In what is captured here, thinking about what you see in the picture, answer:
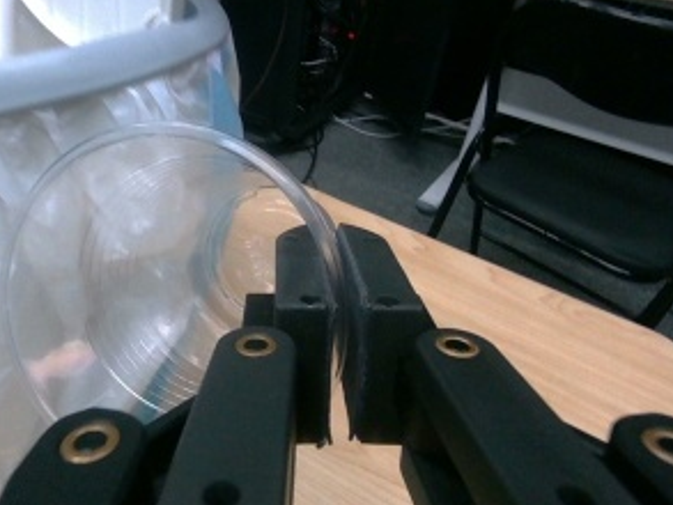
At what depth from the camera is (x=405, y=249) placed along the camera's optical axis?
1.647ft

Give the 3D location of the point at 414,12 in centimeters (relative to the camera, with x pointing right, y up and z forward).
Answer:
(25.2, 79.1, 166.7)

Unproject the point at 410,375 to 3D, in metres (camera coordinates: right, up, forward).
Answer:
(0.010, -0.018, 0.075)

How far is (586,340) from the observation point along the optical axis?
444mm

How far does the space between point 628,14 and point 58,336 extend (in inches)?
31.16

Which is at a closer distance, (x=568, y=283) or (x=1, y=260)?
(x=1, y=260)

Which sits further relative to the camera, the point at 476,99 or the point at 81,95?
the point at 476,99

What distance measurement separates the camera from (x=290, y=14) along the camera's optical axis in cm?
147.7

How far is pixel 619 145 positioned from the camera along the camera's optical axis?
1709 millimetres

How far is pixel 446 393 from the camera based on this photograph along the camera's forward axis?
0.209 ft

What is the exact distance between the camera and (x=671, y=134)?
5.370 ft

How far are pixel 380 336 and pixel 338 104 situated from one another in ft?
6.772

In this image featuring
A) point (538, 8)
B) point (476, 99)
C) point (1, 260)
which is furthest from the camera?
point (476, 99)

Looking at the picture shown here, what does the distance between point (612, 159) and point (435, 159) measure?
2.788ft

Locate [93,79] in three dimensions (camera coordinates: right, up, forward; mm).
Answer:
(-67, 48, 130)

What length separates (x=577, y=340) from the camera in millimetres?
442

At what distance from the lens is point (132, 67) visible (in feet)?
0.458

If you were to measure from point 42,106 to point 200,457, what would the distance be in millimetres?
113

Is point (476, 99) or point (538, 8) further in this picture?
point (476, 99)

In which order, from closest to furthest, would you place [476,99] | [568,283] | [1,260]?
[1,260] → [568,283] → [476,99]

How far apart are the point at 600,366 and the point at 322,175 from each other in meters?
1.403

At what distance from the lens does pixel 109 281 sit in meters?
0.155

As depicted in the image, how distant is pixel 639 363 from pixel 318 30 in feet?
5.561
